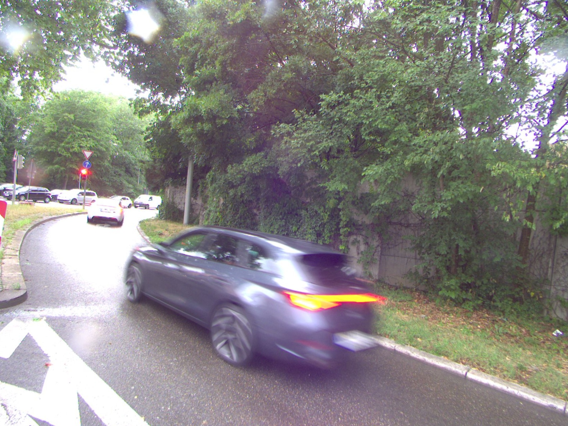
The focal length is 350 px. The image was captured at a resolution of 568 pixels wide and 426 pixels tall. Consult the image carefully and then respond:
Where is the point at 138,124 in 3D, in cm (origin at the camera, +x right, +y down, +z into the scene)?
(-2640, -1550, 6402)

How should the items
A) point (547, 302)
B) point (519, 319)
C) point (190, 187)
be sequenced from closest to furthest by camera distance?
point (519, 319) < point (547, 302) < point (190, 187)

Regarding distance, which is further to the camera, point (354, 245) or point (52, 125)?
point (52, 125)

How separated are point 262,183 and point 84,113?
63173mm

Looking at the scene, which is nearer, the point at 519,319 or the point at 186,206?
the point at 519,319

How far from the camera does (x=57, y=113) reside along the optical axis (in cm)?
5280

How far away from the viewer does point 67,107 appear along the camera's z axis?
5411 centimetres

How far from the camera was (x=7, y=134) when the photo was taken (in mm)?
54844

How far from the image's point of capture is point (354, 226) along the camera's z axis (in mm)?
9346

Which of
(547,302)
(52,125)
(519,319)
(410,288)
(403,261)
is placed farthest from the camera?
(52,125)

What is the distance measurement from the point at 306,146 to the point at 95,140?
190 feet

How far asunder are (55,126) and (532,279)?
60799 millimetres

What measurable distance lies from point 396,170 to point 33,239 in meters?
10.9

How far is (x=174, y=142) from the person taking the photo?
2163 cm

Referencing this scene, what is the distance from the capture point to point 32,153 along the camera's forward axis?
175 ft

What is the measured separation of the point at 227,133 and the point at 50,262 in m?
5.03

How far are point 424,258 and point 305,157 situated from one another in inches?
164

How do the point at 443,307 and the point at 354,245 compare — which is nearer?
the point at 443,307

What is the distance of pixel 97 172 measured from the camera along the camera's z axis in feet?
198

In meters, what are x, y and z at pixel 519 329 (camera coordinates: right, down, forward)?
(4.24, 2.02, 6.24)

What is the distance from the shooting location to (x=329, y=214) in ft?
27.9

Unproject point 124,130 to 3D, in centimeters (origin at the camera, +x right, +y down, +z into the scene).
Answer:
(-2847, -1406, 6285)

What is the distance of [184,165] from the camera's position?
24.1m
